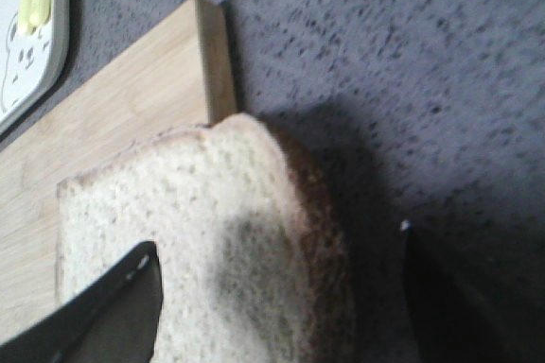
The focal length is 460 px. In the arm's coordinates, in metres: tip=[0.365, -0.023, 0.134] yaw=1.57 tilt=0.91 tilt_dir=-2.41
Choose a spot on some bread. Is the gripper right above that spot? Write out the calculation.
Bread: pixel (230, 199)
Spot straight below the gripper: (292, 270)
Error right in the picture: about -0.022 m
Error up in the picture: about 0.020 m
Picture right, in the arm's axes = (cos(yaw), sin(yaw)) = (cos(1.57), sin(1.57)) = (0.001, 1.000)
Picture up, in the arm's axes = (-sin(yaw), cos(yaw)) = (-1.000, 0.001)
Move = error right * picture right + error up * picture up = -0.022 * (0.001, 1.000) + 0.020 * (-1.000, 0.001) = (-0.020, -0.022) m
Goal = tip + move = (0.365, -0.023) + (-0.020, -0.022) = (0.345, -0.045) m
Distance to move = sqrt((-0.020)^2 + (-0.022)^2) = 0.030 m
Lined up (within 0.02 m)? 0.030 >= 0.02, so no
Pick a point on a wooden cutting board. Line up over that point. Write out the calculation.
Wooden cutting board: pixel (169, 81)
Spot straight below the gripper: (292, 270)
Error right in the picture: about -0.077 m
Error up in the picture: about 0.078 m
Picture right, in the arm's axes = (cos(yaw), sin(yaw)) = (cos(1.57), sin(1.57)) = (0.001, 1.000)
Picture up, in the arm's axes = (-sin(yaw), cos(yaw)) = (-1.000, 0.001)
Move = error right * picture right + error up * picture up = -0.077 * (0.001, 1.000) + 0.078 * (-1.000, 0.001) = (-0.078, -0.077) m
Goal = tip + move = (0.365, -0.023) + (-0.078, -0.077) = (0.287, -0.100) m
Distance to move = sqrt((-0.078)^2 + (-0.077)^2) = 0.110 m
Lined up before the move (within 0.02 m)? 0.110 >= 0.02, so no
